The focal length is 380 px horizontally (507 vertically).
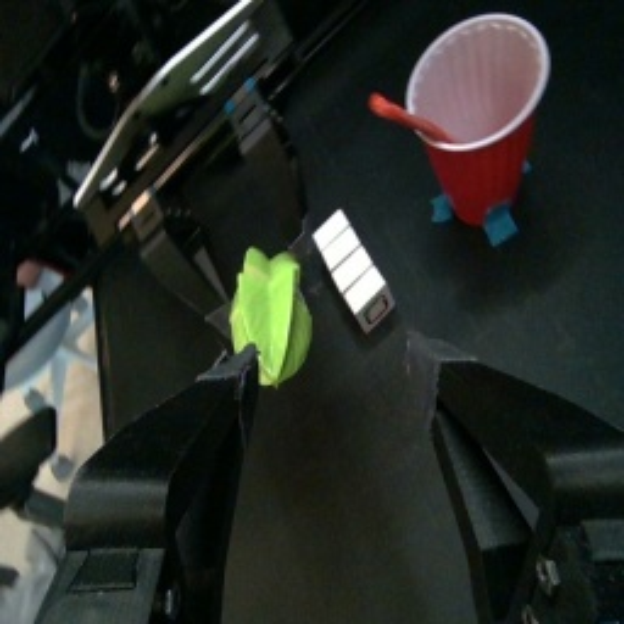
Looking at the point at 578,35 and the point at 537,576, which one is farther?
the point at 578,35

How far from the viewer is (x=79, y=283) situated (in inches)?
24.22

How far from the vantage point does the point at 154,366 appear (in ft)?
1.582

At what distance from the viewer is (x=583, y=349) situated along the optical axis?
11.58 inches

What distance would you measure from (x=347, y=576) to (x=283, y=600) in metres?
0.058

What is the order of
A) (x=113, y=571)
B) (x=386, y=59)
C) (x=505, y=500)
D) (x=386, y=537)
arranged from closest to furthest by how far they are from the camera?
(x=113, y=571)
(x=505, y=500)
(x=386, y=537)
(x=386, y=59)

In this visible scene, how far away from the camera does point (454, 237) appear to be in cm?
37.4

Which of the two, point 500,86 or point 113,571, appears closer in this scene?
point 113,571

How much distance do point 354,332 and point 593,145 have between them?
256 mm

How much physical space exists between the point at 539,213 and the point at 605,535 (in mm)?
331

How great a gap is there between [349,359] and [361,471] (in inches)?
3.21

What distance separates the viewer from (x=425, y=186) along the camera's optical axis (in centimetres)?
41.0

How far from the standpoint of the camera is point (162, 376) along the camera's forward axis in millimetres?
470

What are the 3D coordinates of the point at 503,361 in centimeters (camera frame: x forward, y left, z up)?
(31.5, -15.7, -3.2)

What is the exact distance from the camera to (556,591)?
0.070 metres

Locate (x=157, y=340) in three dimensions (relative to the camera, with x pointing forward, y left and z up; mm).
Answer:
(499, 205, -29)

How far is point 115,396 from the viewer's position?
493mm

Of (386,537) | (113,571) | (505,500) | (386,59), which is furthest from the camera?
(386,59)

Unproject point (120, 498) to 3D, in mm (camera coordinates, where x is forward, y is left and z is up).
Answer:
(70, 36, -26)

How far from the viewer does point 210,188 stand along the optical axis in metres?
0.568

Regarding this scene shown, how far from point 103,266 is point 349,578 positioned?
0.528 meters

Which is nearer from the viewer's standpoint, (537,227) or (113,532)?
(113,532)

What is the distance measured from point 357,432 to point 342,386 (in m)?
0.038
